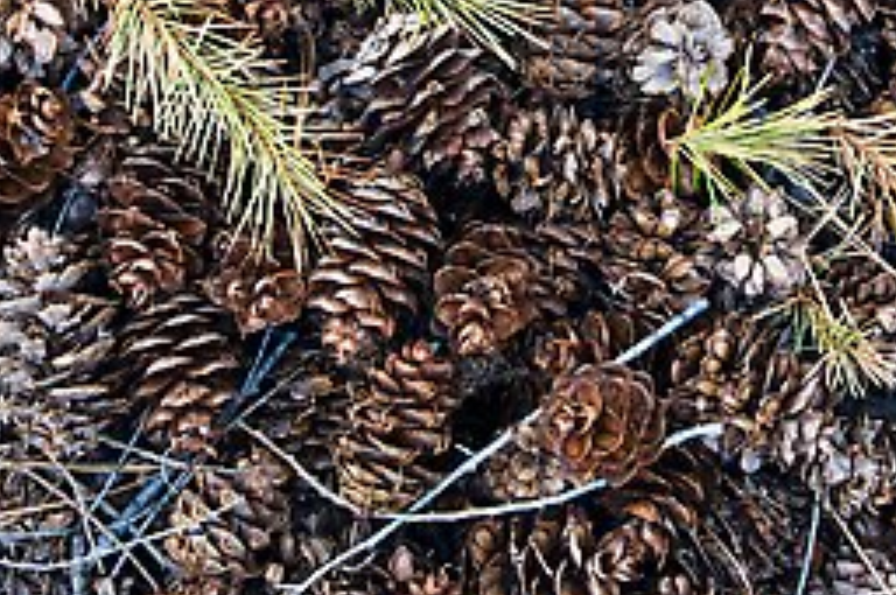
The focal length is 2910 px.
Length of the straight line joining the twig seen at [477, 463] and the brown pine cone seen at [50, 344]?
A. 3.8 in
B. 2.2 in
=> A
